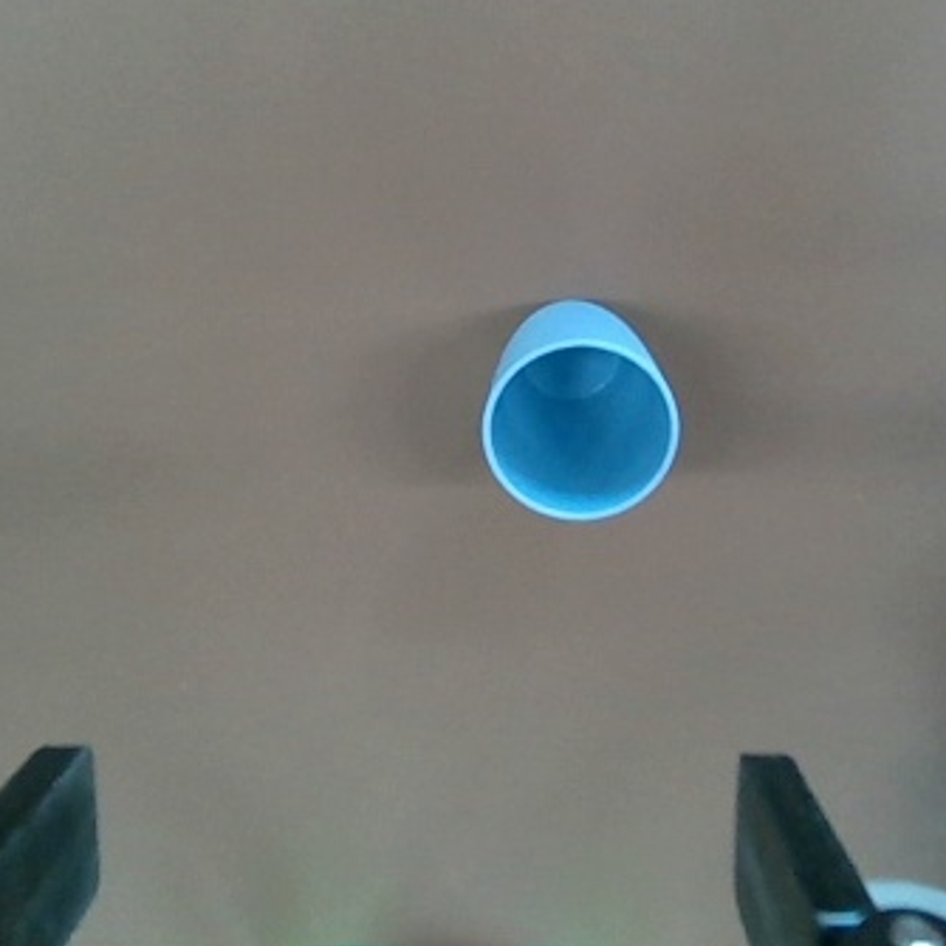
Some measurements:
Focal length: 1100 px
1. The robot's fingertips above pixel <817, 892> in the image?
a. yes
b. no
a.
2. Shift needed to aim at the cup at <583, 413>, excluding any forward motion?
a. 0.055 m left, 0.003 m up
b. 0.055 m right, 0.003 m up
b.
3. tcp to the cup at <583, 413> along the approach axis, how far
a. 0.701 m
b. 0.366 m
b.
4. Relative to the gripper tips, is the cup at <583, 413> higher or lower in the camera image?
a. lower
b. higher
b.
